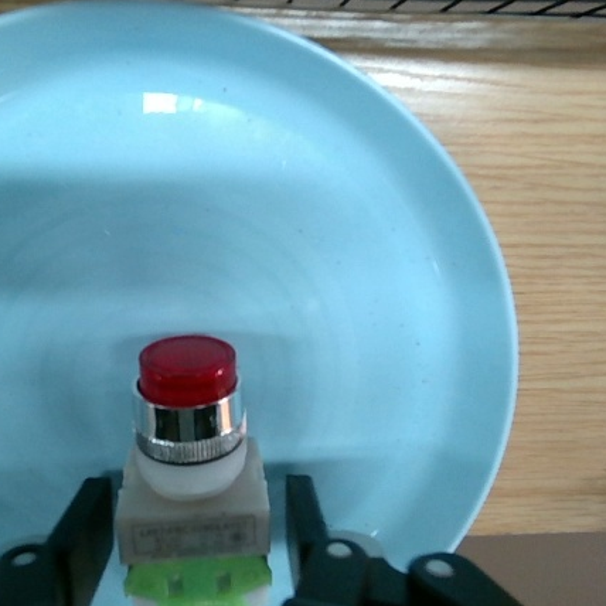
What's the distance from the claw tips to the plate located at (79, 181)? Measure in cm.
=> 9.9 centimeters.
Robot, how far are your fingertips from the red button located at (187, 370)? Measure in cm.
=> 5.8 centimeters.
